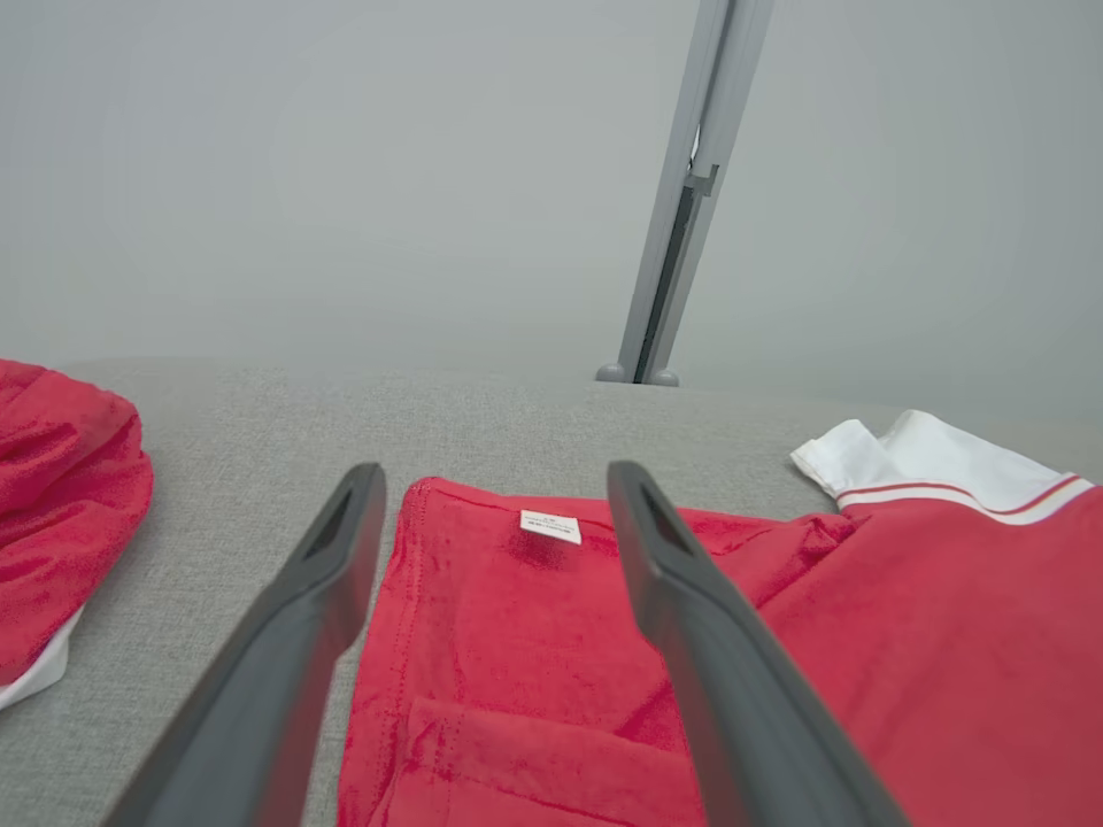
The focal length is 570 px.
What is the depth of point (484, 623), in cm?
21.8
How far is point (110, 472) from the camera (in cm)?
24.4
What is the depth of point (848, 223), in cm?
67.7
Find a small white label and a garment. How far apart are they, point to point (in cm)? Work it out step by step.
Small white label: pixel (557, 526), depth ≈ 24.8 cm
Garment: pixel (1011, 639), depth ≈ 22.8 cm
Difference in the image plane ≈ 19.5 cm
Depth difference = 24.8 - 22.8 = 2.0 cm
Total distance = √(difference in the image plane² + depth difference²) = √(19.5² + 2.0²) = 19.6 cm
